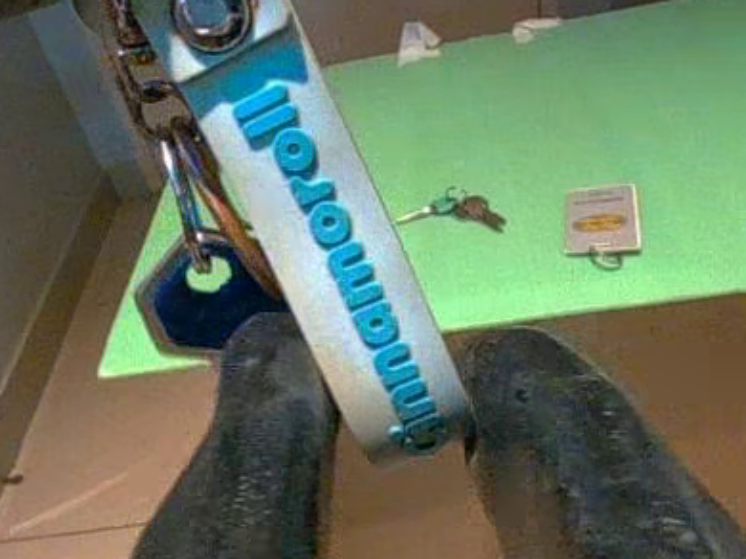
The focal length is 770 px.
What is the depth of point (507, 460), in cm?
8.0
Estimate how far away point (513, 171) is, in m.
0.62
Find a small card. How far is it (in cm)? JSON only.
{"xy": [599, 215], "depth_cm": 55.3}
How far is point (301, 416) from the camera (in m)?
0.08
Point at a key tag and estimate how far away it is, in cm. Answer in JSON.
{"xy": [209, 0], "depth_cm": 7.9}
